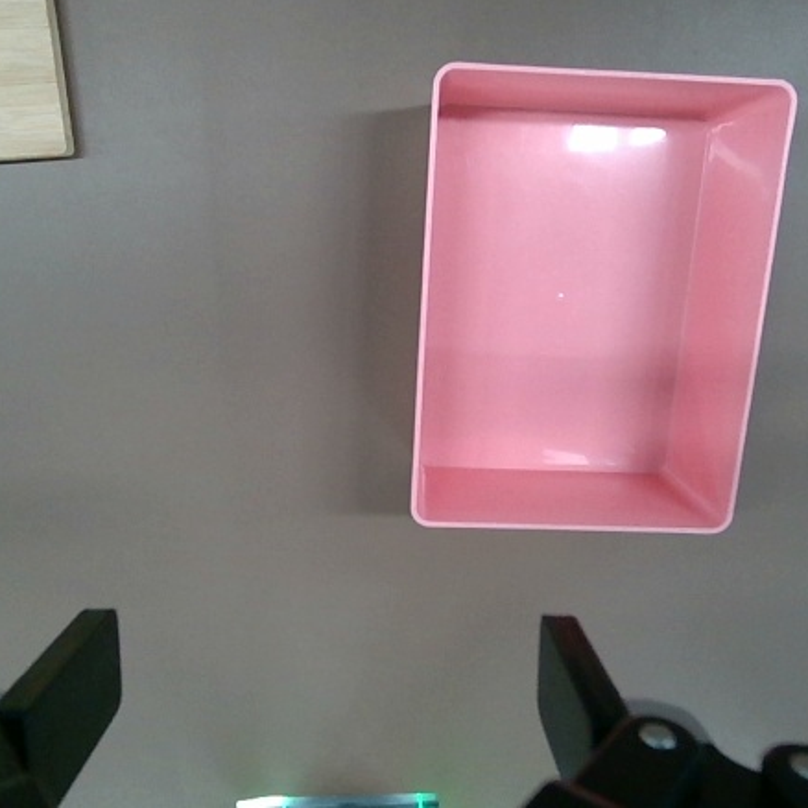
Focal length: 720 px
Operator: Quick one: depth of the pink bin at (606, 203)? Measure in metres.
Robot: Its depth is about 0.579 metres.
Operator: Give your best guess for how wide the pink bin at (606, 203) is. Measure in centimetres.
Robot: roughly 25.3 centimetres
